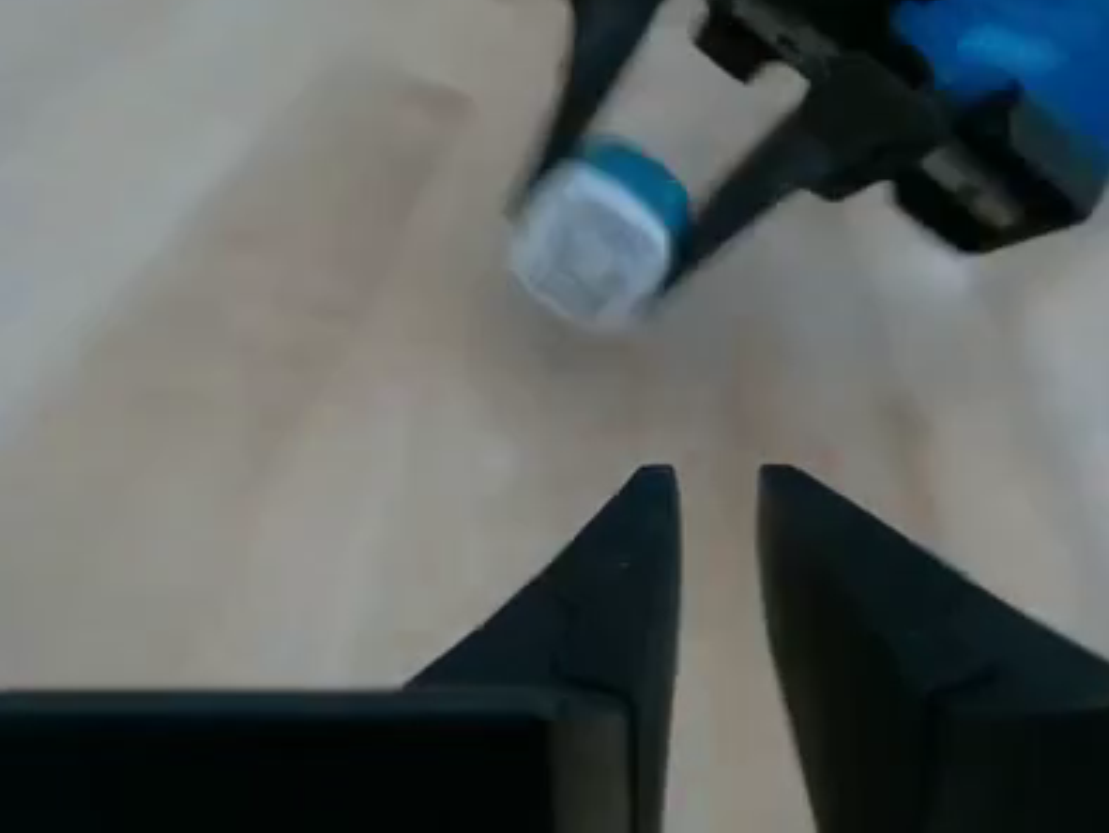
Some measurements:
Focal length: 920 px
To grasp the plug near (598,234), the gripper must open about 3cm.
In this image, the depth of the plug near (598,234) is roughly 19cm.
